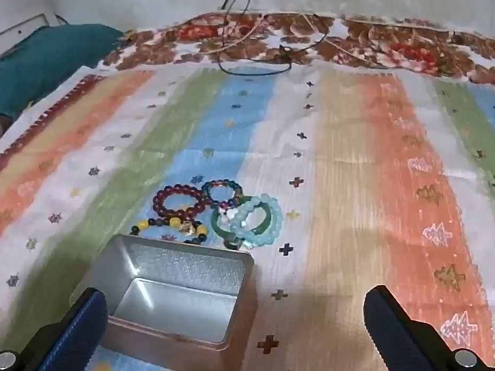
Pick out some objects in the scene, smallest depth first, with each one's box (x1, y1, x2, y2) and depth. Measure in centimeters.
- beaded bracelet: [229, 194, 283, 247], 36.9 cm
- beaded bracelet: [211, 196, 272, 249], 37.1 cm
- beaded bracelet: [130, 217, 208, 245], 39.5 cm
- beaded bracelet: [152, 184, 207, 221], 41.2 cm
- beaded bracelet: [201, 179, 244, 210], 41.9 cm

